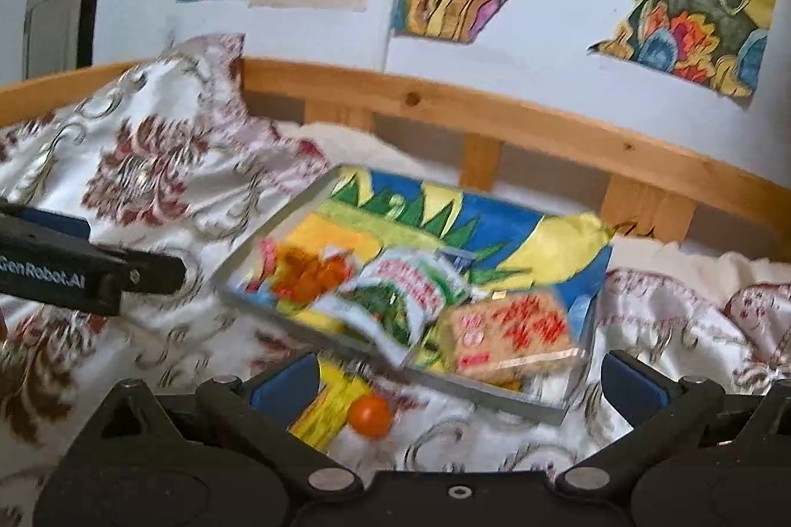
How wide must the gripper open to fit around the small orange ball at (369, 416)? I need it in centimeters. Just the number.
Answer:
3.3
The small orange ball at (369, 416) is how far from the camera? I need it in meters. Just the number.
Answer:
0.291
